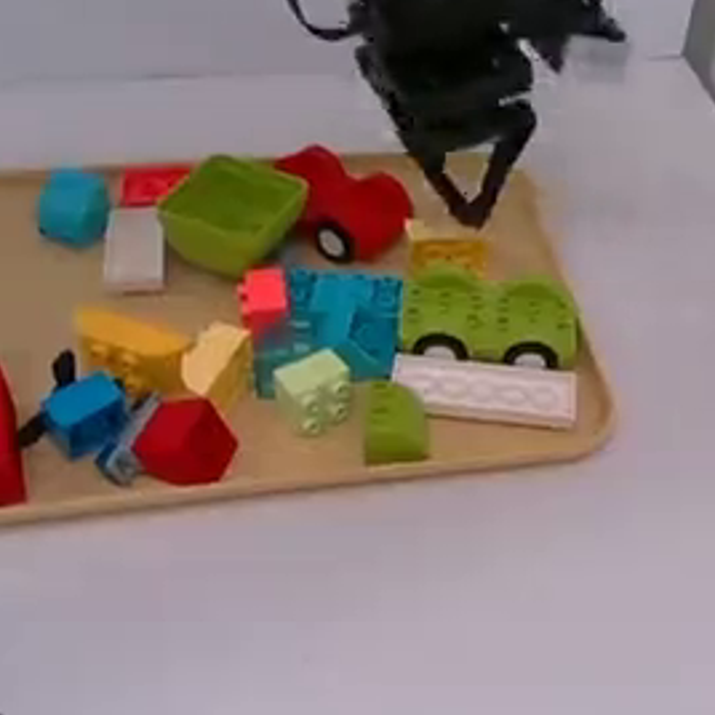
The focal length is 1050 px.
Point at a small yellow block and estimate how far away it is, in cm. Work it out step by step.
Position in the image: (222, 358)
Opposite edges: (192, 345), (250, 383)
Size in the image = sqrt((250 - 192)^2 + (383 - 345)^2) = 69 px
Actual size ≈ 3.4 cm
Distance from the camera = focal length * actual size / size in the image = 1050 * 3.4 / 69 = 51.7 cm
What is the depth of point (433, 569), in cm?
47.8
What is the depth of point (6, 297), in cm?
57.1
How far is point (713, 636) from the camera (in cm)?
46.8
